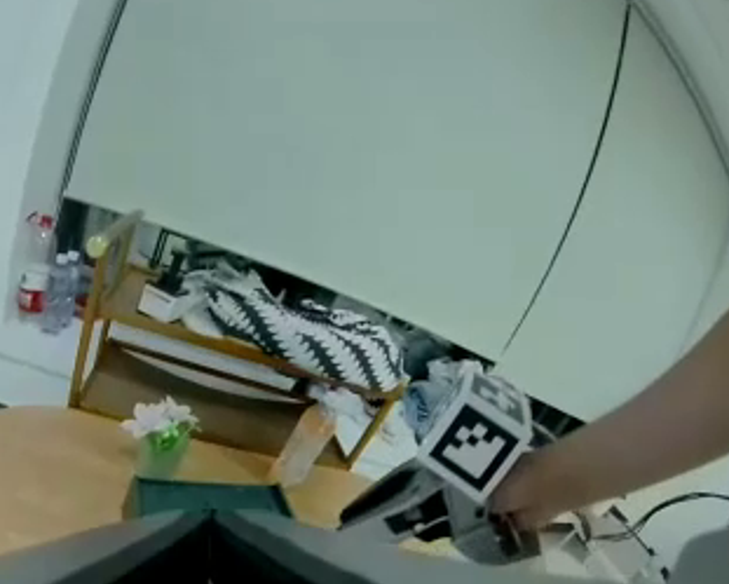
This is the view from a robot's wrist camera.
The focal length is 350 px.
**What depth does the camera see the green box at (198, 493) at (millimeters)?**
Around 413 mm.

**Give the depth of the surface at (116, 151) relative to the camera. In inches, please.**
That's 32.2 in.

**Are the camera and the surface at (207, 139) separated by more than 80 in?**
no

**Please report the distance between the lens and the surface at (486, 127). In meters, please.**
Depth: 1.275 m.

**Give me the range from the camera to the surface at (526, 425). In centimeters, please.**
About 26.7 cm.

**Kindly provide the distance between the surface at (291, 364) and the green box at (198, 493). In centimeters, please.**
They're about 28.4 cm apart.

